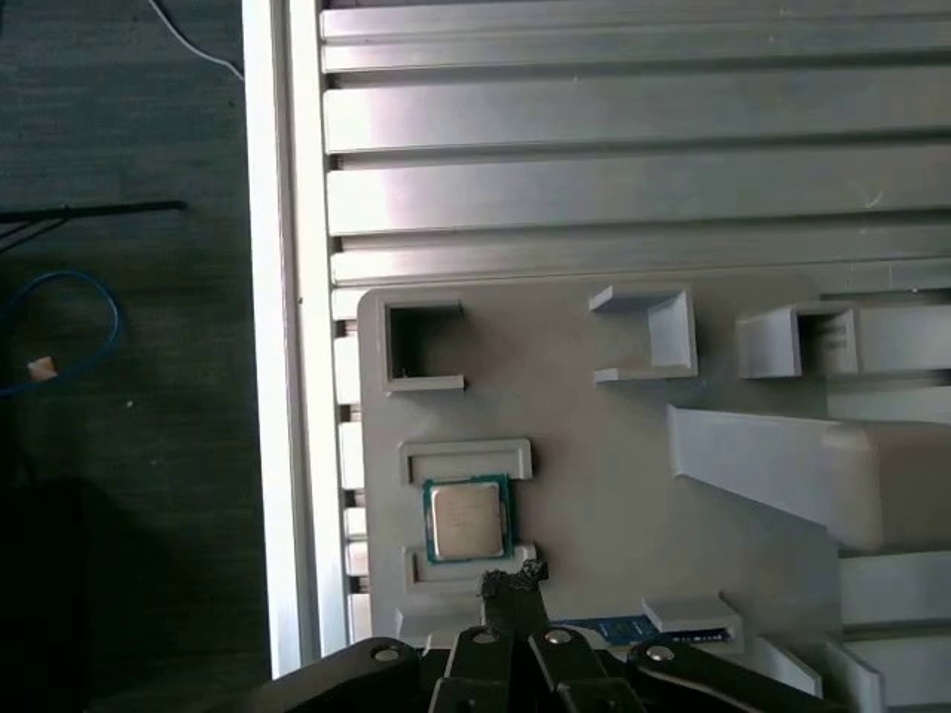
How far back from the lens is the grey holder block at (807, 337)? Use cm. about 25.8 cm
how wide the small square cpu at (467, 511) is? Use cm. about 3.7 cm
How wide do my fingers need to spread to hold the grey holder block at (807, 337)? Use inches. about 1.1 in
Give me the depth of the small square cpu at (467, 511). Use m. about 0.256 m
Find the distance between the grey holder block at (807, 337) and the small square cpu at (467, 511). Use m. about 0.168 m
